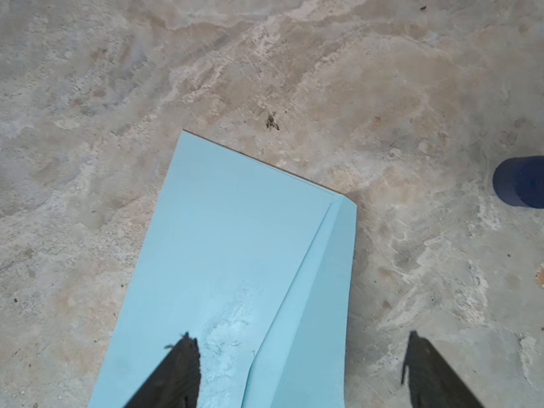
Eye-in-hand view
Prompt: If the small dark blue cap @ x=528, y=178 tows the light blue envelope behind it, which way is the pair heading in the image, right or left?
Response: right

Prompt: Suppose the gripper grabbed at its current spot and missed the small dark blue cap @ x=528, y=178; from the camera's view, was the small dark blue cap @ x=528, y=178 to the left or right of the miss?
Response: right

